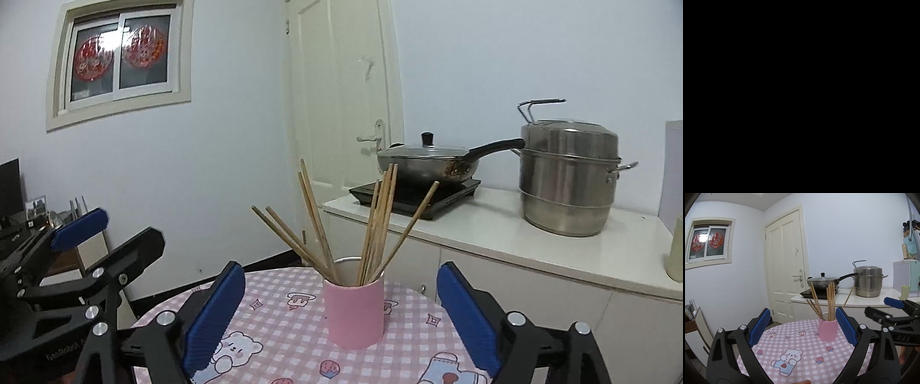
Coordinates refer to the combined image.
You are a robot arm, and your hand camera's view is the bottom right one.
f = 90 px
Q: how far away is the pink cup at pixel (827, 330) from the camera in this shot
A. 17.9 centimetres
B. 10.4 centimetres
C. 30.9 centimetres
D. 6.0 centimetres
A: C. 30.9 centimetres
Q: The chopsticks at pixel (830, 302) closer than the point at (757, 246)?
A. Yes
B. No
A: A. Yes
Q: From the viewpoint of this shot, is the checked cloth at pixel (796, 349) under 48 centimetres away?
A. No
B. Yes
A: B. Yes
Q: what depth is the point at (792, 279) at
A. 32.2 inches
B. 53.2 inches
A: B. 53.2 inches
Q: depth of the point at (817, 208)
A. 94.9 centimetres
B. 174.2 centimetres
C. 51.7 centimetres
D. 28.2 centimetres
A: A. 94.9 centimetres
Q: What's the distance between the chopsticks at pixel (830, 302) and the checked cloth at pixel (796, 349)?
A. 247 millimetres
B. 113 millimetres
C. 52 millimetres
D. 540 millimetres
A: A. 247 millimetres
